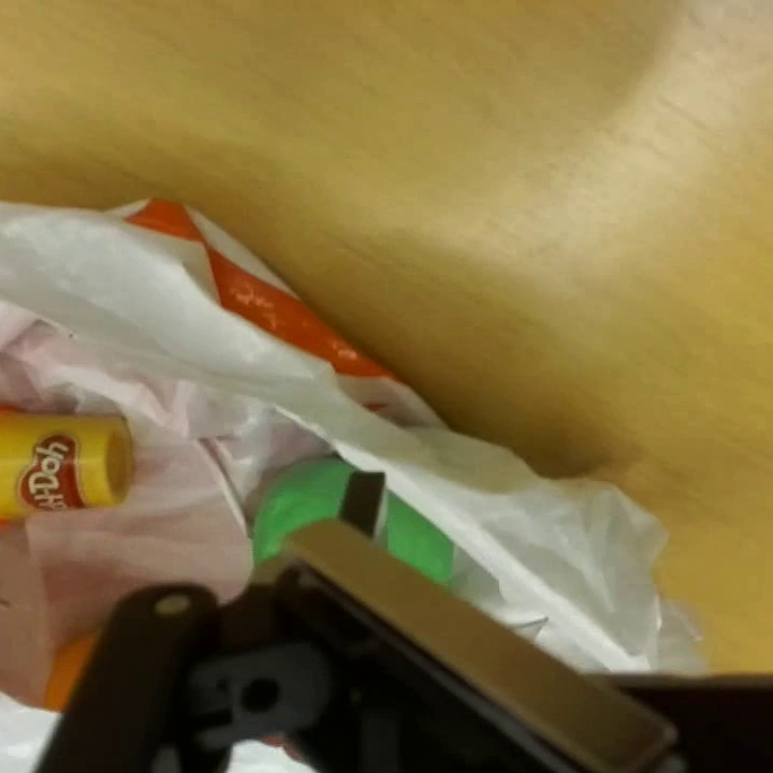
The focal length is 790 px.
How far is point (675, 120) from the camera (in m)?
0.258
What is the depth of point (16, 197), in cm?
28.7
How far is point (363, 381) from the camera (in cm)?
28.9
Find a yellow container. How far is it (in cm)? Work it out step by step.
Position in the image: (49, 473)
Edge pixels: (40, 413), (40, 511)
Size in the image = 511 − 413 = 98 px
Real size ≈ 4.0 cm
Depth = focal length × real size ÷ size in the image = 790 × 4.0 ÷ 98 = 32.2 cm
